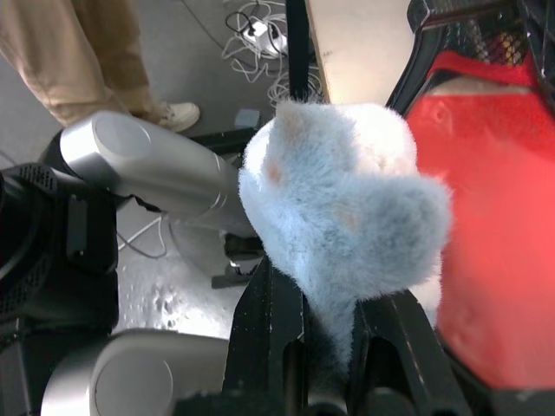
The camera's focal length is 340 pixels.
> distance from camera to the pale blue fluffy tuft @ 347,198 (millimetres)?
58
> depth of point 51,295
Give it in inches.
9.1
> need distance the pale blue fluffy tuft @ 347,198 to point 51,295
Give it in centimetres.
24.6
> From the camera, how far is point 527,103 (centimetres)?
16.6
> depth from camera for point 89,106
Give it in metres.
0.733
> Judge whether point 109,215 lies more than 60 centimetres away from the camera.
no
